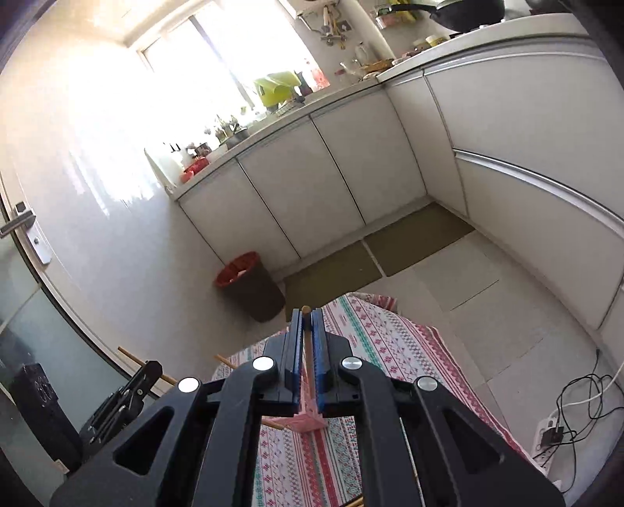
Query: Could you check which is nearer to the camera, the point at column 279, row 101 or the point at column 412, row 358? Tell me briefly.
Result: The closer one is the point at column 412, row 358.
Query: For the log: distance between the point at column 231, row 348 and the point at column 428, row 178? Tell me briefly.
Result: Just about 49.8 in.
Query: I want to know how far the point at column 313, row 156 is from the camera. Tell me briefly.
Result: Around 41.8 in.
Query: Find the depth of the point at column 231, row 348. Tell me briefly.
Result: Close to 39.8 in.
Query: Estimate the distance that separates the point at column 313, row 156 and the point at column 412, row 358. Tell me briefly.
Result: Roughly 37.6 in.
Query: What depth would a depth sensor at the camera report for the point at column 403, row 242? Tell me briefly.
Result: I'd estimate 44.2 in.
